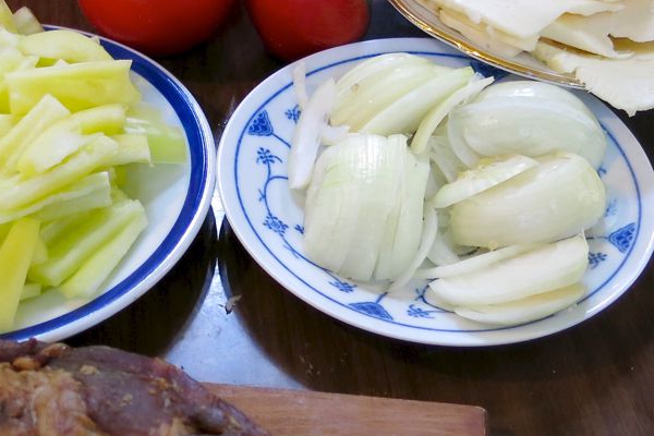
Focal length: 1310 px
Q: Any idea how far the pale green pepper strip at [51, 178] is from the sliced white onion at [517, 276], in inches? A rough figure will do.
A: around 8 inches
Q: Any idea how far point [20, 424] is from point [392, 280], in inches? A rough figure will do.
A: around 7 inches
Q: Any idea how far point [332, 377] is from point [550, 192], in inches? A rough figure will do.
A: around 5 inches
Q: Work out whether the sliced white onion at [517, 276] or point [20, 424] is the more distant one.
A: the sliced white onion at [517, 276]
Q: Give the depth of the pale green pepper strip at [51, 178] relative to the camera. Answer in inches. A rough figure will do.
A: around 22 inches
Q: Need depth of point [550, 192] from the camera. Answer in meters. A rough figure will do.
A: around 0.57 meters
